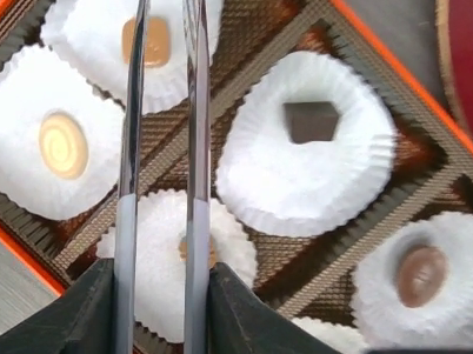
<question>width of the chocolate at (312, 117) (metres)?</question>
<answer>0.026 m</answer>
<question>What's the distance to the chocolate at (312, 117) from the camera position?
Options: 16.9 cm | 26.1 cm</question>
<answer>26.1 cm</answer>
